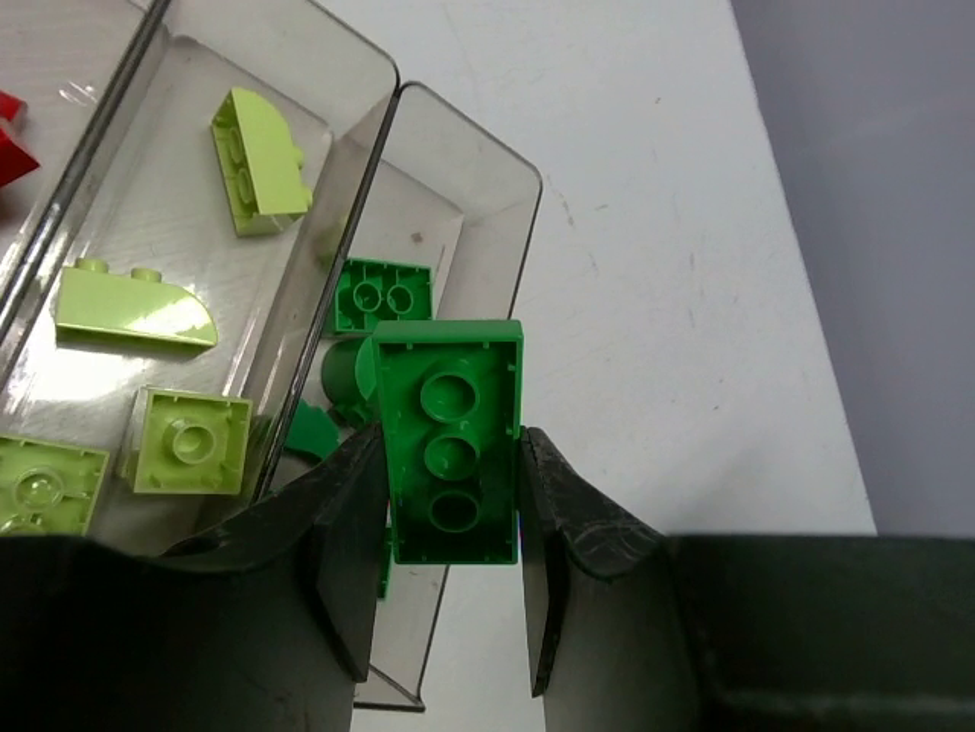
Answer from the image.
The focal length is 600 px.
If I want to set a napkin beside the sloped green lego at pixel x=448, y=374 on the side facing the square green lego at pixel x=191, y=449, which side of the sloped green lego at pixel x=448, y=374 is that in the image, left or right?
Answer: left
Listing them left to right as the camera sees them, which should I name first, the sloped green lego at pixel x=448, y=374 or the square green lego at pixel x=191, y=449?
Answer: the square green lego
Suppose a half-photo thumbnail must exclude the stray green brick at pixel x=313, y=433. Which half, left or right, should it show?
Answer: right
